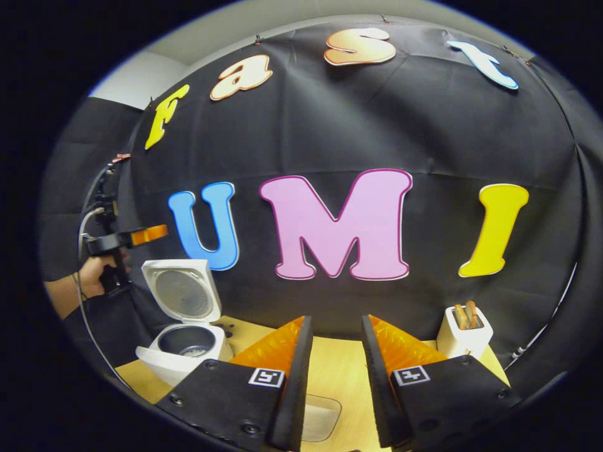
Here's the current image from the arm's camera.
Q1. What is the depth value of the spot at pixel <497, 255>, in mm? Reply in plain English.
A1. Looking through the camera, the spot at pixel <497, 255> is about 342 mm away.

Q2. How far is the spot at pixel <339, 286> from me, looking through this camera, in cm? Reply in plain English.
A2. From the lens, the spot at pixel <339, 286> is about 52.6 cm away.

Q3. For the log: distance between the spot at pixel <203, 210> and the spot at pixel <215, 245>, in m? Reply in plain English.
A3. A straight line from the spot at pixel <203, 210> to the spot at pixel <215, 245> would be 0.131 m long.

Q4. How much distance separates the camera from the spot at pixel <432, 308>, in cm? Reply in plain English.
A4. In this image, the depth of the spot at pixel <432, 308> is roughly 47.2 cm.

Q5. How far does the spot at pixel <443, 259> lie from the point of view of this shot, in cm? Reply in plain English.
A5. The distance from the camera to the spot at pixel <443, 259> is 41.4 cm.

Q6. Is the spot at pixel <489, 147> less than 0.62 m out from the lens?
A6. Yes.

